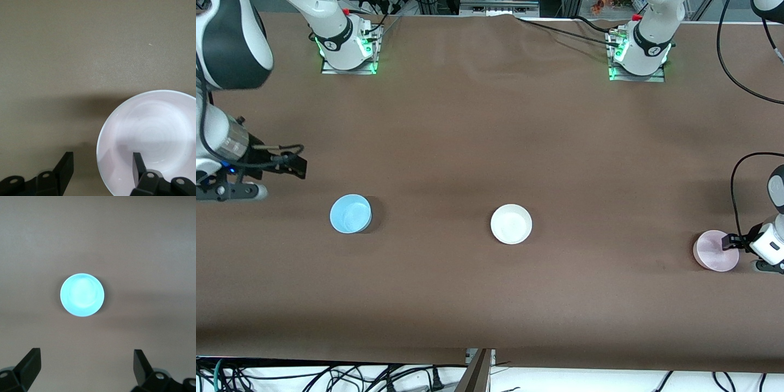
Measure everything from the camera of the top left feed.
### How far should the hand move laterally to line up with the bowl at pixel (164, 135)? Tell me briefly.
Maybe 72mm to the right.

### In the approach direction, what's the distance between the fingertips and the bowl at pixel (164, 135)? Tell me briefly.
Looks like 24mm.

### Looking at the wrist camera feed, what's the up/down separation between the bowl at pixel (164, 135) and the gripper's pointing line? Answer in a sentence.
That's 18mm up, gripper frame.

